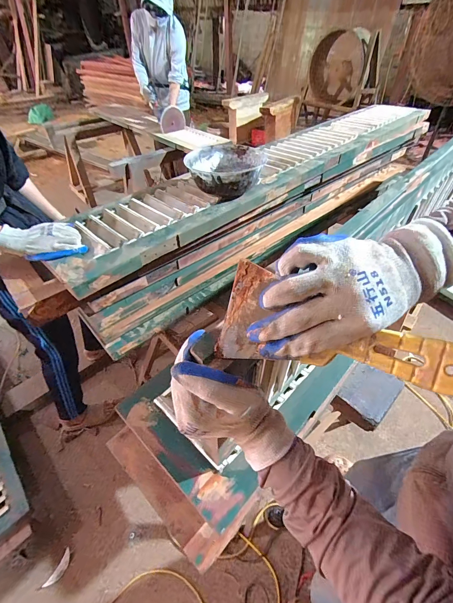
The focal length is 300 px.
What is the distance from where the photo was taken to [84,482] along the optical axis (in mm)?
1188

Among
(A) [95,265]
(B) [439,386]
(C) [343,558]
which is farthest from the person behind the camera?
(A) [95,265]

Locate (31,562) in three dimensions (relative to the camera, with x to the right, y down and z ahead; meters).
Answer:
(-0.675, 0.905, 1.024)

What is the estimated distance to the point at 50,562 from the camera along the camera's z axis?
103.5 centimetres

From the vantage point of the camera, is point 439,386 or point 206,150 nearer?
point 439,386

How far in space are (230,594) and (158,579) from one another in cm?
24.0

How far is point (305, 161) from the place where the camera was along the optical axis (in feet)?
3.175

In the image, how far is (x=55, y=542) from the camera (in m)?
1.061

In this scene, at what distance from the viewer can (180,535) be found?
485 mm

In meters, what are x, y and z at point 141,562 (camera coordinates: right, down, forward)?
(-0.290, 0.896, 1.014)

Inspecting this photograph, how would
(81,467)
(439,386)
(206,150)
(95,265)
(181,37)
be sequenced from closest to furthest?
(439,386) < (95,265) < (206,150) < (81,467) < (181,37)

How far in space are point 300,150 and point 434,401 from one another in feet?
3.916

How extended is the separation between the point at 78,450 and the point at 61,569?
39.1 cm

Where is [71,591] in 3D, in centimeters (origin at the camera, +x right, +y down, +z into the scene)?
(-51.4, 96.1, 98.2)

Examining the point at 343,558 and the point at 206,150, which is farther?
the point at 206,150

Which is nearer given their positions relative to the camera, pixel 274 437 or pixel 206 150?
pixel 274 437

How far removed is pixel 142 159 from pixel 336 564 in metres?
1.935

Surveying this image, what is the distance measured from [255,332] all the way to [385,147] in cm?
136.9

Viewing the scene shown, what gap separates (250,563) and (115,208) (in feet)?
3.913

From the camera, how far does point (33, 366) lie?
1.525 m

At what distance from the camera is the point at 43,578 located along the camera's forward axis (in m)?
1.004

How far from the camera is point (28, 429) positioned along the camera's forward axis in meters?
1.287

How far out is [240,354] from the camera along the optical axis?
283 millimetres
